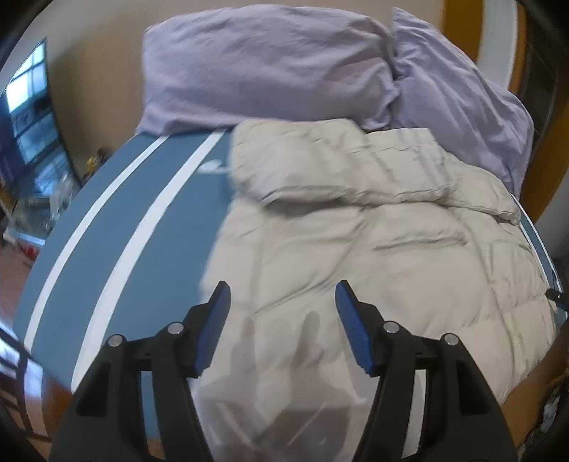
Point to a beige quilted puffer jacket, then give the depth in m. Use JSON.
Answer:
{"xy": [373, 249], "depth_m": 0.186}

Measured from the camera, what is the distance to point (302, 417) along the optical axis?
9.8cm

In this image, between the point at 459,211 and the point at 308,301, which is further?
the point at 459,211

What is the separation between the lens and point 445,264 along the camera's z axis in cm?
16.0

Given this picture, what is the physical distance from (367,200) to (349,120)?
0.896 ft

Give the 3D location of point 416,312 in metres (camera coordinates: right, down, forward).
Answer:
(0.101, 0.062, 0.136)

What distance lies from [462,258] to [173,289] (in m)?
0.288

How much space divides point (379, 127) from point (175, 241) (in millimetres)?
478

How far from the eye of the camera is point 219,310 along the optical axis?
97 millimetres

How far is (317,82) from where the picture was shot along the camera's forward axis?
1.167 feet

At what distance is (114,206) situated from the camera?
25.7 cm

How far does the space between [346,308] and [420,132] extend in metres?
0.332

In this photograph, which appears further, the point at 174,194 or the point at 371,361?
the point at 174,194

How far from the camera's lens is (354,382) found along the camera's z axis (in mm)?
117

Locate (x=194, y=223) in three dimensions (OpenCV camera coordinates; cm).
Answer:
(-10.7, -1.1, 24.7)

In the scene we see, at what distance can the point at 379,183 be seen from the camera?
0.785 ft

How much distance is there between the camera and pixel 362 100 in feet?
1.287

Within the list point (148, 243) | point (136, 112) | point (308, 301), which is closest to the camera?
point (308, 301)

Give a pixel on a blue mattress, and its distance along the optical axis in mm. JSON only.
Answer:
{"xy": [117, 227], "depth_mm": 231}
